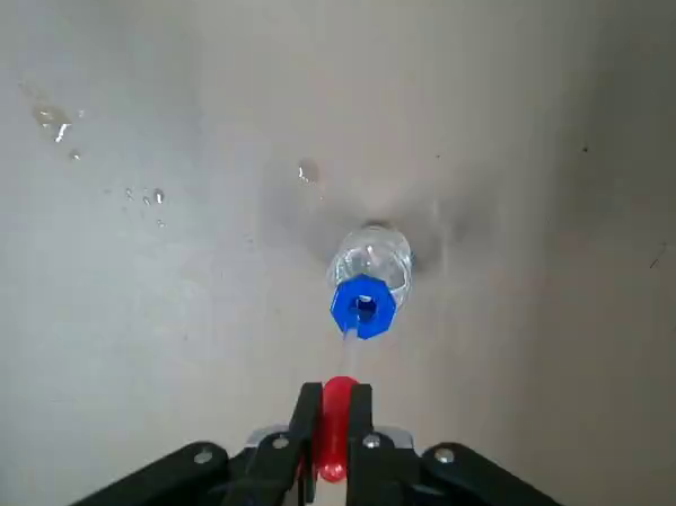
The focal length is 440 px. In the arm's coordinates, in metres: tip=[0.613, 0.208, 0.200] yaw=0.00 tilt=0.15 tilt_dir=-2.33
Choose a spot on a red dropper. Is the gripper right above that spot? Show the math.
Red dropper: pixel (335, 413)
Spot straight below the gripper: (365, 311)
Offset right in the picture ≈ 0.001 m
Offset up in the picture ≈ 0.004 m
Picture right, in the arm's axes = (cos(yaw), sin(yaw)) = (cos(0.00), sin(0.00)) = (1.000, 0.000)
Picture up, in the arm's axes = (-sin(yaw), cos(yaw)) = (0.000, 1.000)
Move = offset right × picture right + offset up × picture up = 0.001 × (1.000, 0.000) + 0.004 × (0.000, 1.000) = (0.001, 0.004) m
Target = tip + move = (0.613, 0.208) + (0.001, 0.004) = (0.614, 0.212) m
Length of the move = √(0.001² + 0.004²) = 0.004 m
Lined up (within 0.02 m)? 0.004 < 0.02, so yes
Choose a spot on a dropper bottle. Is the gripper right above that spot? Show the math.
Dropper bottle: pixel (369, 275)
Spot straight below the gripper: (365, 311)
Offset right in the picture ≈ 0.002 m
Offset up in the picture ≈ 0.019 m
Picture right, in the arm's axes = (cos(yaw), sin(yaw)) = (cos(0.00), sin(0.00)) = (1.000, 0.000)
Picture up, in the arm's axes = (-sin(yaw), cos(yaw)) = (0.000, 1.000)
Move = offset right × picture right + offset up × picture up = 0.002 × (1.000, 0.000) + 0.019 × (0.000, 1.000) = (0.002, 0.019) m
Target = tip + move = (0.613, 0.208) + (0.002, 0.019) = (0.615, 0.227) m
Length of the move = √(0.002² + 0.019²) = 0.019 m
Lined up (within 0.02 m)? 0.019 < 0.02, so yes
